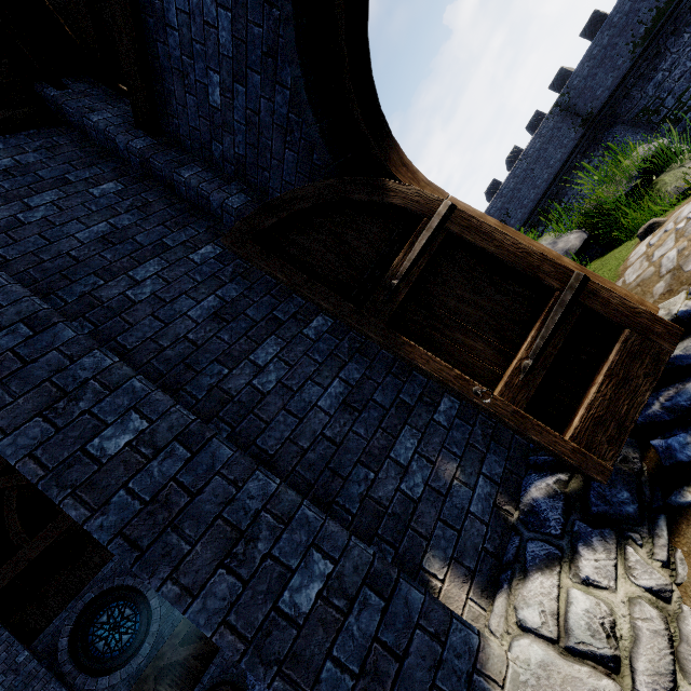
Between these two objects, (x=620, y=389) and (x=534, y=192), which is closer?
(x=620, y=389)

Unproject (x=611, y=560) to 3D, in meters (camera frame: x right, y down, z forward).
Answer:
(1.76, 1.43, 2.29)

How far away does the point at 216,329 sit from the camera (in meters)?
3.21

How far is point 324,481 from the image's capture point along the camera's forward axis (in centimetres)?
264

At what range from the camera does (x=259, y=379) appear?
9.89 ft

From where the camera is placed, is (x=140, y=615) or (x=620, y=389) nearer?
(x=620, y=389)

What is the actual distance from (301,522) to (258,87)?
3.81 meters

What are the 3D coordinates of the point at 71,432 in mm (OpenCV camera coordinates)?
(-1717, 545, 2168)

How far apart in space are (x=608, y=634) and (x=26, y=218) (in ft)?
18.9

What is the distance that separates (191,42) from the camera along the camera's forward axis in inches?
134

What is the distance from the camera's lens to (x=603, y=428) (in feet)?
8.18

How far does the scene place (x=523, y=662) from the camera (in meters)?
2.02

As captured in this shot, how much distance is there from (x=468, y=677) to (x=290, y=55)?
4.36 metres

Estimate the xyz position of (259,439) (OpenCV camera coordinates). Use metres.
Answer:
(-0.67, 0.74, 2.71)

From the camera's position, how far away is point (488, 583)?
2.48 metres

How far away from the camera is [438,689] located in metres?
1.85

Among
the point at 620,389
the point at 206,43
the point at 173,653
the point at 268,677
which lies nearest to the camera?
the point at 268,677

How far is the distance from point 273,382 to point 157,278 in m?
1.62

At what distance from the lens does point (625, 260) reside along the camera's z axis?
4.61 m

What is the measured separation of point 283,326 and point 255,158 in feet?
6.55

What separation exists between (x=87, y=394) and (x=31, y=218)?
244cm

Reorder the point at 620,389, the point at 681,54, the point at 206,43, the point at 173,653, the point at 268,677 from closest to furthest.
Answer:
1. the point at 268,677
2. the point at 620,389
3. the point at 206,43
4. the point at 173,653
5. the point at 681,54

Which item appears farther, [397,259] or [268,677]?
[397,259]
